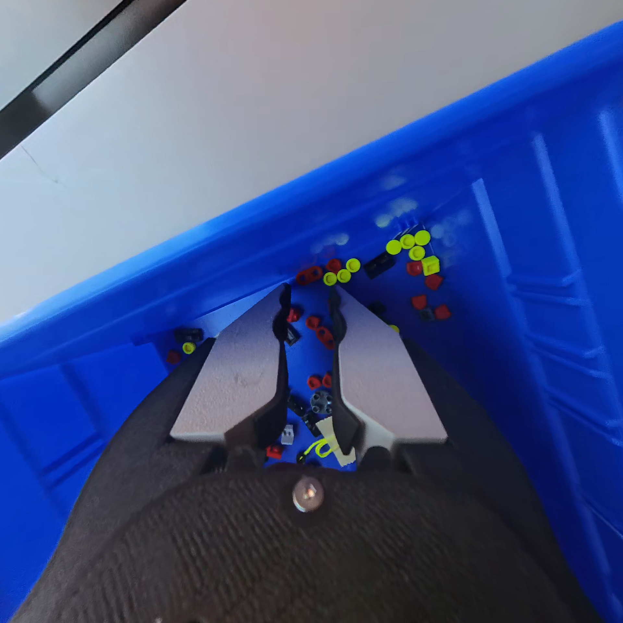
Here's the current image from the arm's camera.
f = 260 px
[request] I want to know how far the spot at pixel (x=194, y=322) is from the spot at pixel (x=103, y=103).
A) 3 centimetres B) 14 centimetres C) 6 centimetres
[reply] B) 14 centimetres
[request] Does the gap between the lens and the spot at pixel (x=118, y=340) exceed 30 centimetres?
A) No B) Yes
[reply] A) No
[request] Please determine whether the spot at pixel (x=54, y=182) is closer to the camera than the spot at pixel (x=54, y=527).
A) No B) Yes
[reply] A) No
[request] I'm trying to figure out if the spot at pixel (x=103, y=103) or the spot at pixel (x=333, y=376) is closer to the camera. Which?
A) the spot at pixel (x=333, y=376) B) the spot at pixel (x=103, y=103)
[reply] A) the spot at pixel (x=333, y=376)
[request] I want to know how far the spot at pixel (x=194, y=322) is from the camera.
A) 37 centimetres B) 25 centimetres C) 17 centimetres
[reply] C) 17 centimetres
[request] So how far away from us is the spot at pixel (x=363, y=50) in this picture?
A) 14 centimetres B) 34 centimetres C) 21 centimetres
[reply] A) 14 centimetres
